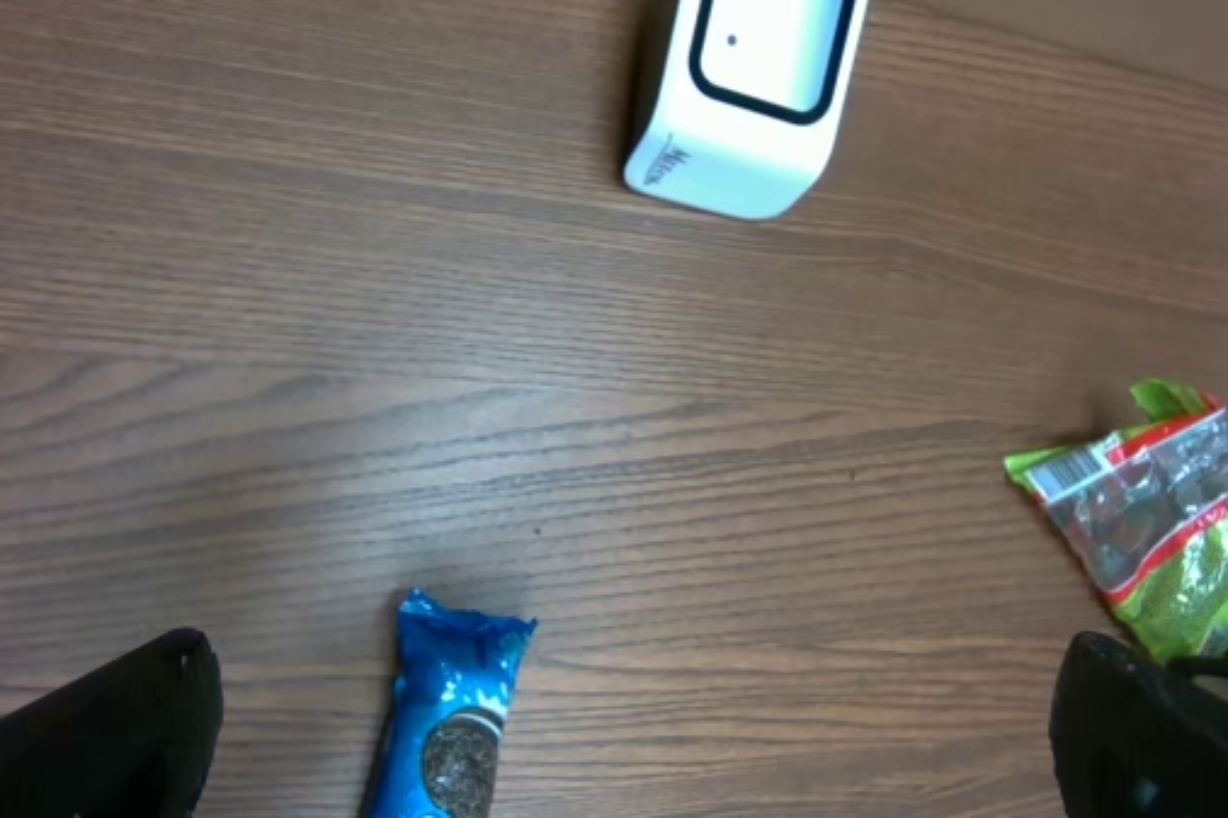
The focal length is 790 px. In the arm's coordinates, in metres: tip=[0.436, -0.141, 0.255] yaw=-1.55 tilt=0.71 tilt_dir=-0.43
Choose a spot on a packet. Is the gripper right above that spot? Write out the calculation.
Packet: at (462, 646)
Where the gripper would land: (404, 574)
Error right in the picture ≈ 0.021 m
Error up in the picture ≈ -0.027 m
Picture right, in the arm's axes = (cos(yaw), sin(yaw)) = (cos(-1.55), sin(-1.55)) = (0.021, -1.000)
Picture up, in the arm's axes = (-sin(yaw), cos(yaw)) = (1.000, 0.021)
Move = error right · picture right + error up · picture up = 0.021 · (0.021, -1.000) + (-0.027) · (1.000, 0.021) = (-0.027, -0.022) m
Goal = tip + move = (0.436, -0.141) + (-0.027, -0.022) = (0.409, -0.163) m
Length of the move = √((-0.027)² + (-0.022)²) = 0.035 m
Lined up (within 0.02 m)? 0.035 ≥ 0.02, so no
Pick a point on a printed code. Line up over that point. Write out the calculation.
Printed code: at (1071, 469)
Where the gripper would land: (404, 574)
Error right in the picture ≈ 0.352 m
Error up in the picture ≈ 0.055 m
Picture right, in the arm's axes = (cos(yaw), sin(yaw)) = (cos(-1.55), sin(-1.55)) = (0.021, -1.000)
Picture up, in the arm's axes = (-sin(yaw), cos(yaw)) = (1.000, 0.021)
Move = error right · picture right + error up · picture up = 0.352 · (0.021, -1.000) + 0.055 · (1.000, 0.021) = (0.062, -0.351) m
Goal = tip + move = (0.436, -0.141) + (0.062, -0.351) = (0.498, -0.492) m
Length of the move = √(0.062² + (-0.351)²) = 0.356 m
Already lined up (within 0.02 m)? 0.356 ≥ 0.02, so no
